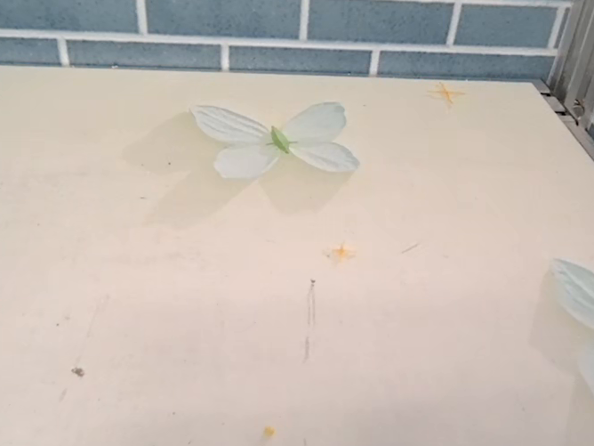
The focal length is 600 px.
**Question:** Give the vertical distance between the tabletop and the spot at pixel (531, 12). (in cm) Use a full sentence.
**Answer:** Measured up from the tabletop, the spot at pixel (531, 12) is at 5cm.

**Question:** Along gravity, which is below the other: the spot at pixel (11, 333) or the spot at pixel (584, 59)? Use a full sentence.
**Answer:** Of the spot at pixel (11, 333) and the spot at pixel (584, 59), the spot at pixel (11, 333) is lower.

